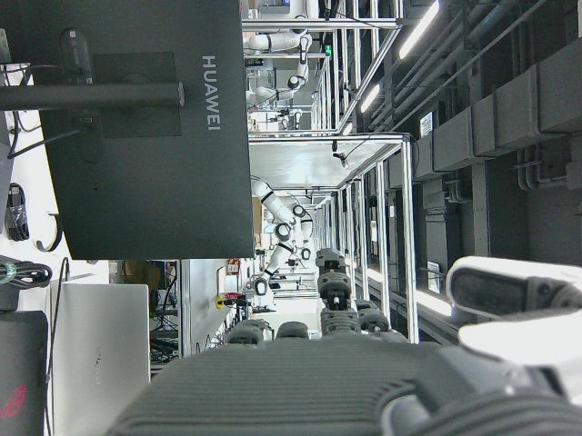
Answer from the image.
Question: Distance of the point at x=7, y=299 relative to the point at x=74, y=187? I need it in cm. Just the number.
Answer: 19.5

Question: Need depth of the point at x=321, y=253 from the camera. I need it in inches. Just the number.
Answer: 9.9

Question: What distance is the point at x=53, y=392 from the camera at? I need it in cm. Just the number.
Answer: 75.8

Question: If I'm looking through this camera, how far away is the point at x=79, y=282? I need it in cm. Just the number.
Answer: 84.2

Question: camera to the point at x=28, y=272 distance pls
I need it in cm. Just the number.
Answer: 63.0

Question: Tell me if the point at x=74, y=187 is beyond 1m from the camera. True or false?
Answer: False

